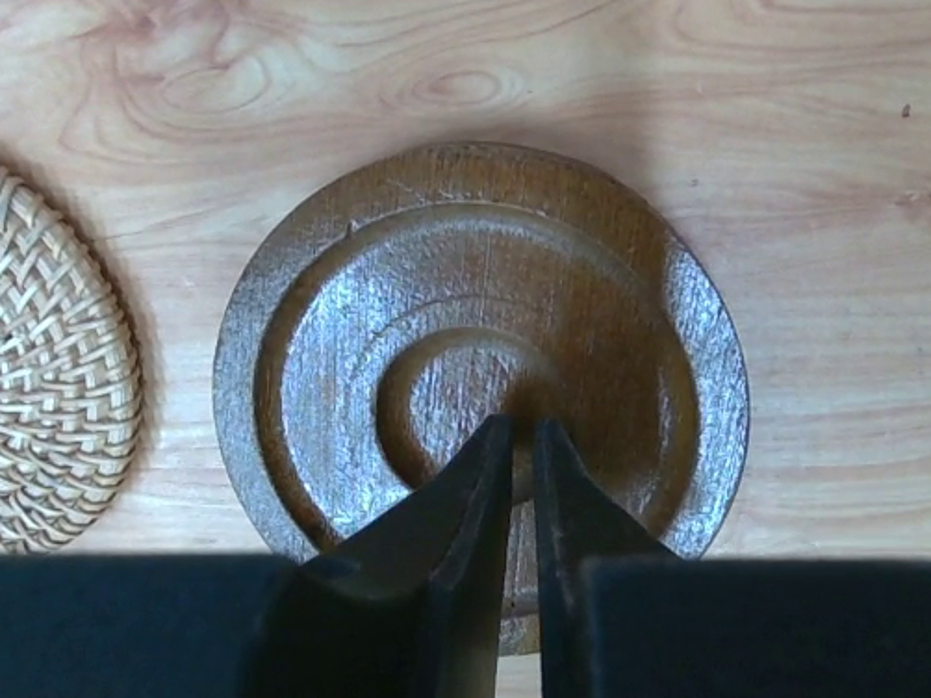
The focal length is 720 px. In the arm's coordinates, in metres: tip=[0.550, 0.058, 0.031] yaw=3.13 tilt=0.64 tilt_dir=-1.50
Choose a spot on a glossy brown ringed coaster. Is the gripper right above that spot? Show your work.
Glossy brown ringed coaster: at (460, 283)
Where the gripper would land: (525, 424)
Gap right in the image ~ -0.011 m
Gap up in the image ~ 0.032 m
Image right, in the arm's axes = (cos(yaw), sin(yaw)) = (cos(3.13), sin(3.13)) = (-1.000, 0.012)
Image up, in the arm's axes = (-sin(yaw), cos(yaw)) = (-0.012, -1.000)
Move = gap right * image right + gap up * image up = -0.011 * (-1.000, 0.012) + 0.032 * (-0.012, -1.000) = (0.011, -0.032) m
Goal = tip + move = (0.550, 0.058) + (0.011, -0.032) = (0.561, 0.026) m
Length of the move = sqrt(0.011**2 + (-0.032)**2) = 0.034 m
Lined up (within 0.02 m)? 0.034 >= 0.02, so no
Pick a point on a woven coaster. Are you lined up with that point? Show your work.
Woven coaster: at (49, 346)
Where the gripper would land: (525, 424)
Gap right in the image ~ -0.101 m
Gap up in the image ~ 0.018 m
Image right, in the arm's axes = (cos(yaw), sin(yaw)) = (cos(3.13), sin(3.13)) = (-1.000, 0.012)
Image up, in the arm's axes = (-sin(yaw), cos(yaw)) = (-0.012, -1.000)
Move = gap right * image right + gap up * image up = -0.101 * (-1.000, 0.012) + 0.018 * (-0.012, -1.000) = (0.101, -0.019) m
Goal = tip + move = (0.550, 0.058) + (0.101, -0.019) = (0.651, 0.039) m
Length of the move = sqrt(0.101**2 + (-0.019)**2) = 0.103 m
Lined up (within 0.02 m)? 0.103 >= 0.02, so no
